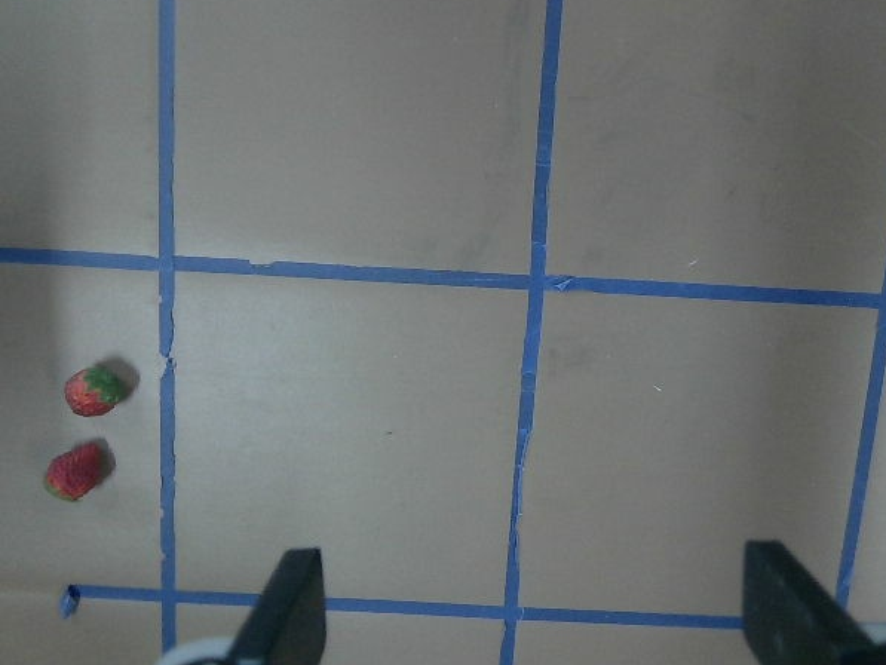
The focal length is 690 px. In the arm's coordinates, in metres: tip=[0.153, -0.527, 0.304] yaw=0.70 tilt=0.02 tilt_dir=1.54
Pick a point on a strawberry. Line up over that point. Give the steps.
Strawberry: pixel (94, 391)
Spot straight below the gripper: (492, 359)
Offset right in the image ~ -0.254 m
Offset up in the image ~ -0.011 m
Image right, in the arm's axes = (cos(yaw), sin(yaw)) = (cos(0.70), sin(0.70)) = (0.765, 0.644)
Image up, in the arm's axes = (-sin(yaw), cos(yaw)) = (-0.644, 0.765)
Move = offset right * image right + offset up * image up = -0.254 * (0.765, 0.644) + (-0.011) * (-0.644, 0.765) = (-0.187, -0.172) m
Goal = tip + move = (0.153, -0.527) + (-0.187, -0.172) = (-0.034, -0.699) m
Distance to move = sqrt((-0.187)**2 + (-0.172)**2) = 0.254 m
Lined up before moving (within 0.02 m)? 0.254 >= 0.02, so no
